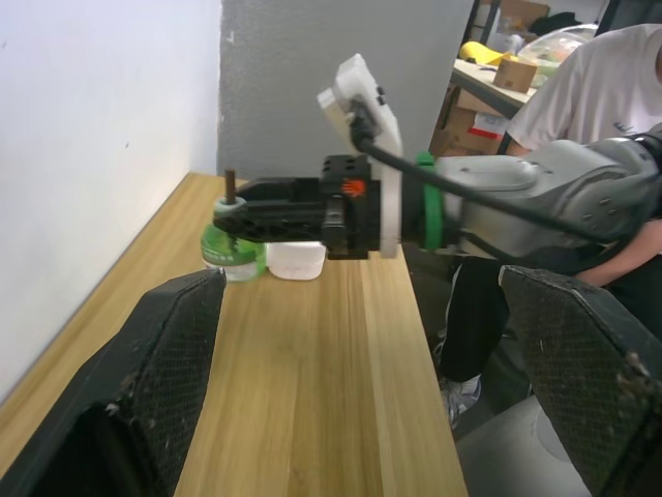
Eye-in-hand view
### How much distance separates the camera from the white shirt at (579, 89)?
Close to 93.8 cm.

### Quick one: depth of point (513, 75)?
Roughly 122.6 cm from the viewpoint.

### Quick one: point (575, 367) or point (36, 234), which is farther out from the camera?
Point (36, 234), it's more distant.

